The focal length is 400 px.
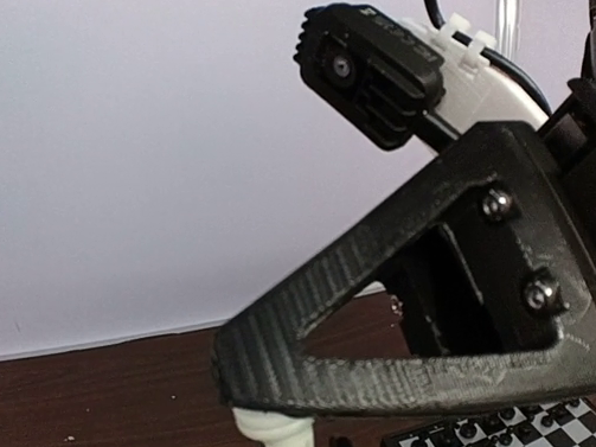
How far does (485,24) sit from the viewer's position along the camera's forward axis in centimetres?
64.8

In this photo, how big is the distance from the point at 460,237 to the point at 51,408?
1.696ft

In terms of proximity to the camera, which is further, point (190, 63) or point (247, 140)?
point (247, 140)

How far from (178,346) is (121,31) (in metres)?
0.440

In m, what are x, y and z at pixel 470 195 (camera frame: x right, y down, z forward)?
(0.038, -0.007, 0.083)

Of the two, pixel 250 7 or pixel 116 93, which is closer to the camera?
pixel 116 93

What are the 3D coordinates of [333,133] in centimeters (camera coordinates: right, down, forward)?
(5.4, -13.9, 60.5)

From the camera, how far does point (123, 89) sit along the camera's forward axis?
471 mm

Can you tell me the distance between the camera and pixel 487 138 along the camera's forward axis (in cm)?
8.3

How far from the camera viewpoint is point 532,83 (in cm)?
11.0

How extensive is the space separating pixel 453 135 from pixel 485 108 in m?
0.014

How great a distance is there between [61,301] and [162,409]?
240 mm

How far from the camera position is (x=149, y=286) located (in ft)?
1.849

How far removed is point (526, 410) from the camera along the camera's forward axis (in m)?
0.382

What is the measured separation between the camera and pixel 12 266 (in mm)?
472

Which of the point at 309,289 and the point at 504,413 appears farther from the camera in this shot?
the point at 504,413

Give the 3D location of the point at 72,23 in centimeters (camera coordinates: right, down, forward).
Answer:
(-28.8, -26.1, 41.6)

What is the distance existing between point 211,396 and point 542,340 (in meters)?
0.449

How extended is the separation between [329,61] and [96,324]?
56.5 centimetres

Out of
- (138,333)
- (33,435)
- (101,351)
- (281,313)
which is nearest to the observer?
(281,313)

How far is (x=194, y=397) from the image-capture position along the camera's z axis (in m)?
0.445

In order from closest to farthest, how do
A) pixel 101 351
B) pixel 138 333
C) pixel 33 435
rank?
1. pixel 33 435
2. pixel 101 351
3. pixel 138 333

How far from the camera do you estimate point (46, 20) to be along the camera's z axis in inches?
15.77
